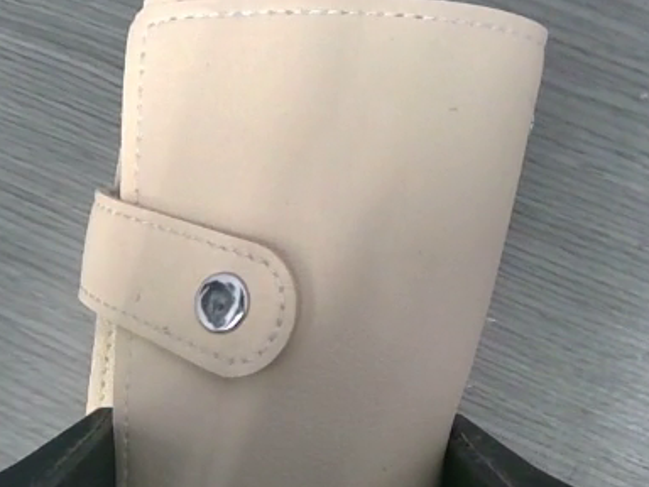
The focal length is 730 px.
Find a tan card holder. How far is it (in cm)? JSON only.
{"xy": [296, 234], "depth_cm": 11.6}
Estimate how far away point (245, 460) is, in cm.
11.9
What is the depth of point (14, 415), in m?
0.231
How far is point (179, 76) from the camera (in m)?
0.123
